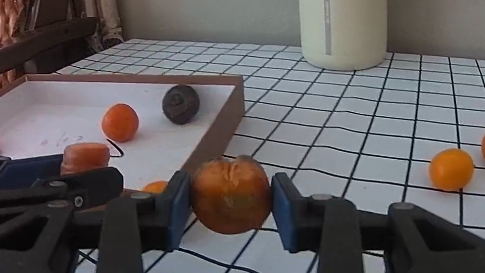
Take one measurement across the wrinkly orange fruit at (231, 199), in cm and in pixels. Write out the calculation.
Real size ≈ 2.8 cm
Edge pixels: (229, 159), (234, 234)
Size in the image = √((234 − 229)² + (234 − 159)²) = 75 px
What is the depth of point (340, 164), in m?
0.315
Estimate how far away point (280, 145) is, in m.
0.357
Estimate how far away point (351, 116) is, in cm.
39.8
